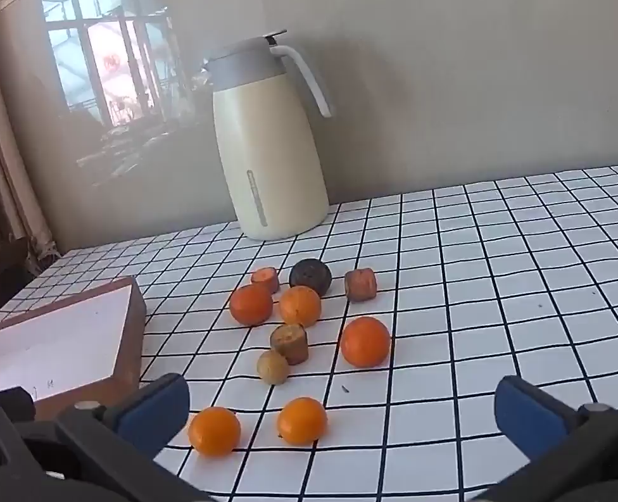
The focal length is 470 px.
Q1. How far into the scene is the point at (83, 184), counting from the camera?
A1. 83.2 centimeters

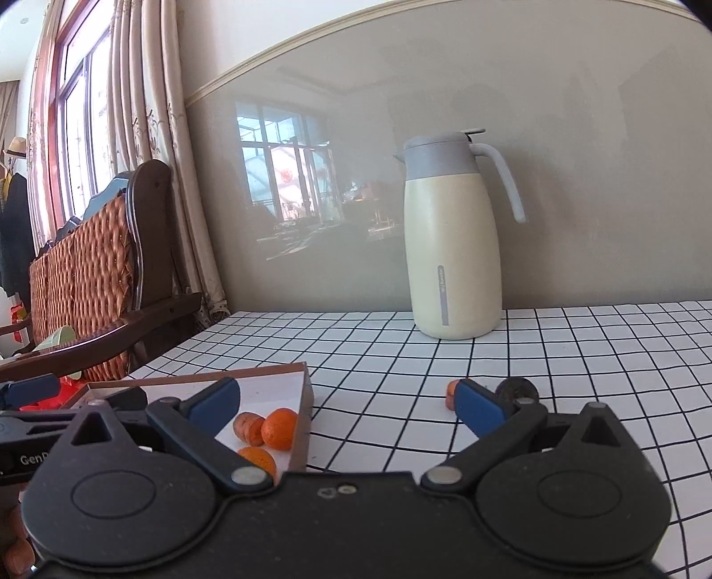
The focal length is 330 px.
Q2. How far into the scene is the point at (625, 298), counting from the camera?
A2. 41.0 centimeters

